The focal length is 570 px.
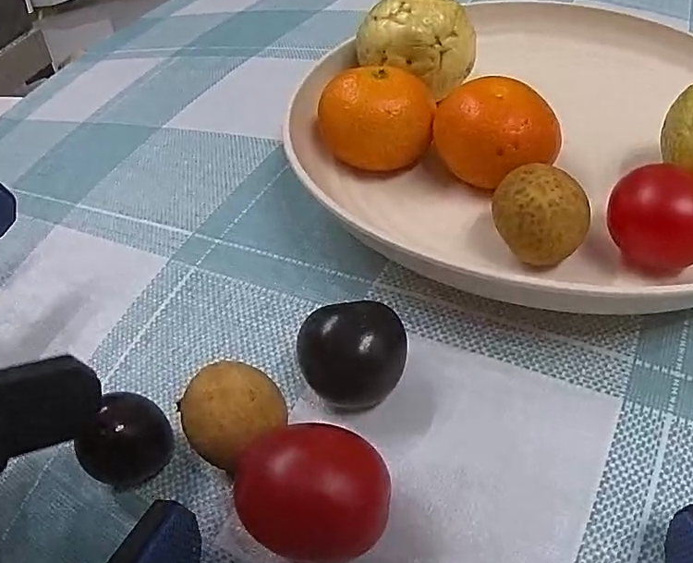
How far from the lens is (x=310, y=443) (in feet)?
0.358

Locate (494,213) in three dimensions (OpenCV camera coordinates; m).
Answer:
(0.043, -0.020, 0.160)

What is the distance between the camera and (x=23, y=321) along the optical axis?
7.74 inches

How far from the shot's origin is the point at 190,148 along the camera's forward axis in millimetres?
257

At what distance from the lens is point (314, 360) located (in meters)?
0.135

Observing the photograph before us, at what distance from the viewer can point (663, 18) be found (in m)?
0.306

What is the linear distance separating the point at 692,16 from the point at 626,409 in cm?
33.0

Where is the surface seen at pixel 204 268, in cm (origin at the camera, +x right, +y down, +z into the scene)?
(-5.0, -0.5, 19.4)

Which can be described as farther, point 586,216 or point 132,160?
point 132,160

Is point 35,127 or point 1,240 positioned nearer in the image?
point 1,240

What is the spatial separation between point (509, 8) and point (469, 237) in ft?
0.519

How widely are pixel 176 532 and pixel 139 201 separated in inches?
6.58

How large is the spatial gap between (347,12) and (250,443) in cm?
32.1

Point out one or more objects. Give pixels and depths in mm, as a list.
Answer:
- brown longan (232, 413): 124 mm
- red tomato (312, 494): 103 mm

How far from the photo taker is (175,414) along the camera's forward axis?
6.05 inches

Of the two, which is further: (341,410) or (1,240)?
(1,240)

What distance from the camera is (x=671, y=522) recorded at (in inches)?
3.78

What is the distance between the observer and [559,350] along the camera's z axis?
0.145m
